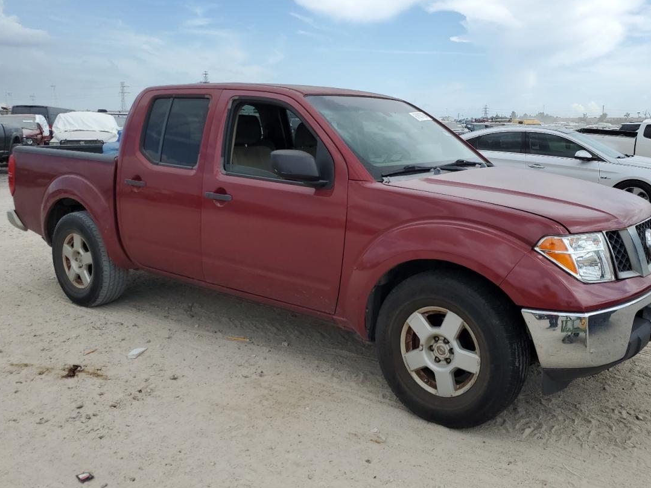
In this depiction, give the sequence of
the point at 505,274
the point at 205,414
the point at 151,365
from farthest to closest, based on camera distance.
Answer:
the point at 151,365
the point at 205,414
the point at 505,274

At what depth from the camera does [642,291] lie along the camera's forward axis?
306 cm

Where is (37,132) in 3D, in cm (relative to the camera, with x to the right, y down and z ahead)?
(-912, -354, 1984)

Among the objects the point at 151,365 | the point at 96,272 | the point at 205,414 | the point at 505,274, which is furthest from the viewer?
the point at 96,272

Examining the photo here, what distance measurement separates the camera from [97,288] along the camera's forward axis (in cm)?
508

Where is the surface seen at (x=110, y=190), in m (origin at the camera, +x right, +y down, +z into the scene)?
(-1.66, -0.41, 4.82)

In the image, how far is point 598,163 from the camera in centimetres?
1004

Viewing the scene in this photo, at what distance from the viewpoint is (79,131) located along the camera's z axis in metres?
17.4

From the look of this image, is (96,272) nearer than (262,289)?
No

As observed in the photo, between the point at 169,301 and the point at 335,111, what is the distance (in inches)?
99.6

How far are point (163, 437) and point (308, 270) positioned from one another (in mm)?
1211

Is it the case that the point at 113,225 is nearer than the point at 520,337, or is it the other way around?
the point at 520,337

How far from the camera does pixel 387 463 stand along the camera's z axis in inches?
118

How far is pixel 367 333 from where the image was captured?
3547 millimetres

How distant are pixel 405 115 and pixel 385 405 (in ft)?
6.76

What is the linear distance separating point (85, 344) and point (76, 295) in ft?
2.91

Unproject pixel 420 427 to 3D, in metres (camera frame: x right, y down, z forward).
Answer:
(0.51, 0.98, 3.31)

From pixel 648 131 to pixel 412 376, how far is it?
1540cm

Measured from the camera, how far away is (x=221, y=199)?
406 centimetres

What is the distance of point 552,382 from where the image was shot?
9.98 feet

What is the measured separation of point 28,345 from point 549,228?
3639mm

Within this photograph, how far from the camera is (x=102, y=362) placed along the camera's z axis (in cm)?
419

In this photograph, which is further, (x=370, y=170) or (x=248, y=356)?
(x=248, y=356)
